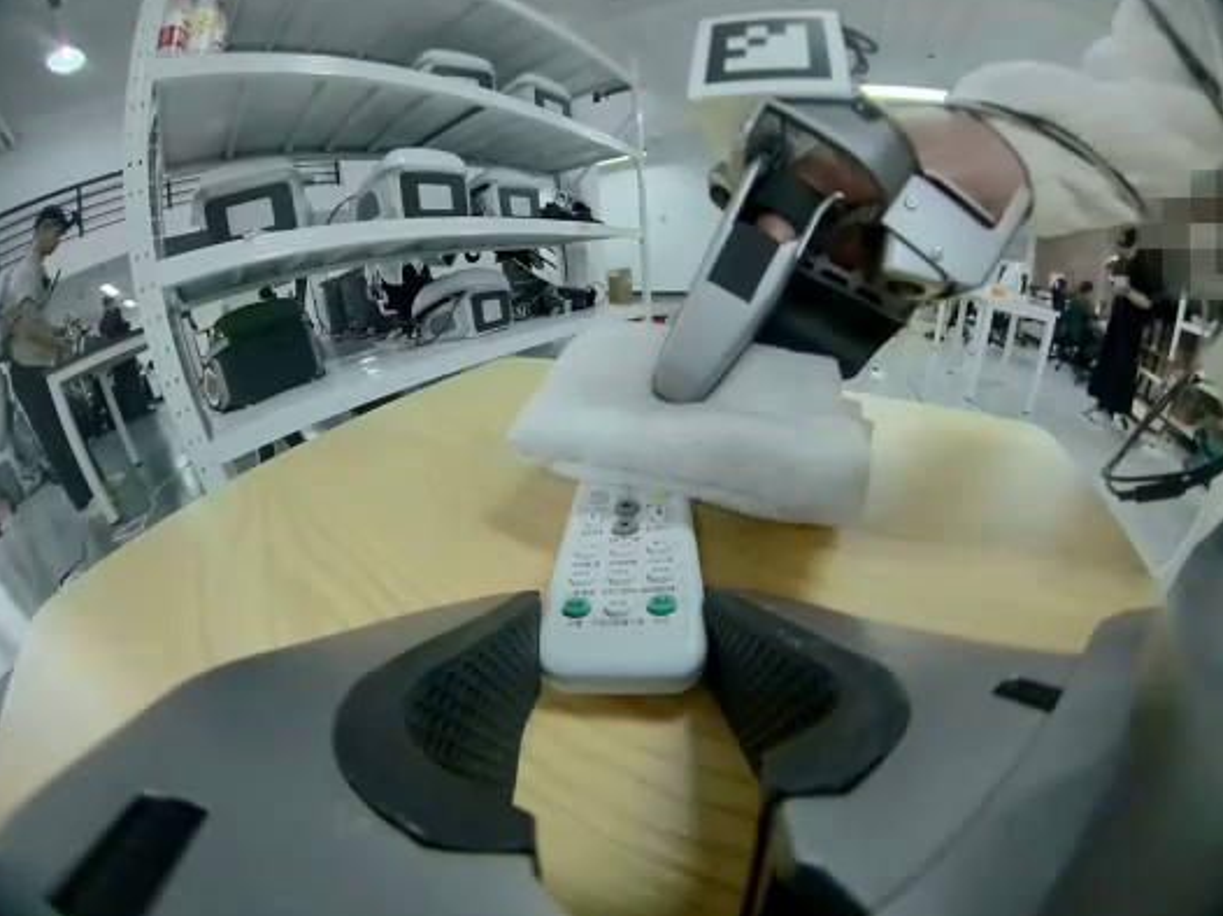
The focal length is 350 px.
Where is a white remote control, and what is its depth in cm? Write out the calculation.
Pixel: (626, 587)
Edges: (549, 585), (703, 585)
Size in pixels = 703 − 549 = 154 px
Physical size ≈ 4.5 cm
Distance = focal length × physical size / size in pixels = 350 × 4.5 / 154 = 10.2 cm
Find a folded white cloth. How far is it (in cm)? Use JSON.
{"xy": [701, 433], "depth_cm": 13.4}
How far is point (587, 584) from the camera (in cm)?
9.8
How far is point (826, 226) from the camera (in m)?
0.115
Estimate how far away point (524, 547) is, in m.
0.149
